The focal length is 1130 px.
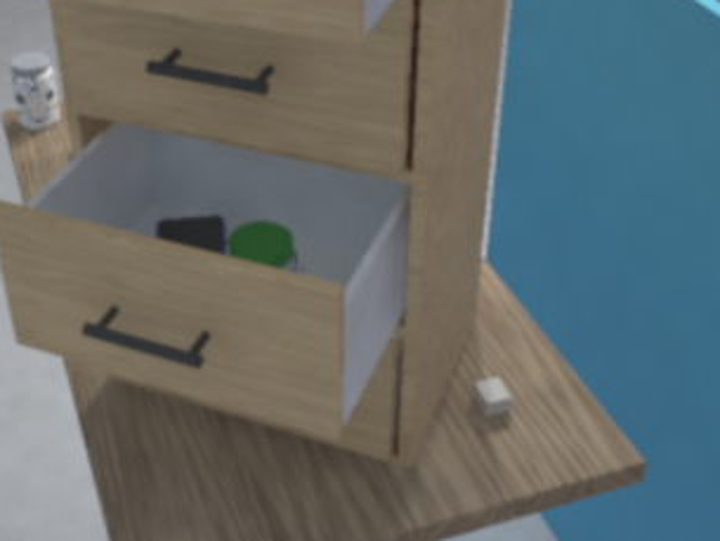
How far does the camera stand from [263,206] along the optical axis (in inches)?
43.67

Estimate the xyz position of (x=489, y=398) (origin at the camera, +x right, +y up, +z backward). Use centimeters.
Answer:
(13.0, -12.9, -116.9)

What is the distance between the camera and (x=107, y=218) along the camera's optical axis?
1.063 m

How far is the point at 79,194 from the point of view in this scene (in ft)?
3.288

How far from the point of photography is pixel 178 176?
1.125 meters

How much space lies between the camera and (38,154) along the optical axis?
1.551m

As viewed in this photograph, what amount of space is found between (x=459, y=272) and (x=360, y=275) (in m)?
0.281

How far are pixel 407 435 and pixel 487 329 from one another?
232 millimetres

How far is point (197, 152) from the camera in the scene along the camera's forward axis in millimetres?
1097

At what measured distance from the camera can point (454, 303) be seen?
3.762 ft

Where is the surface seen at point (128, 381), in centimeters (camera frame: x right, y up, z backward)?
(-24.5, -11.7, -117.8)

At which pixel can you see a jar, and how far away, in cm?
(34, 90), 155.7 cm

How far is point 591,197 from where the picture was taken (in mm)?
1800
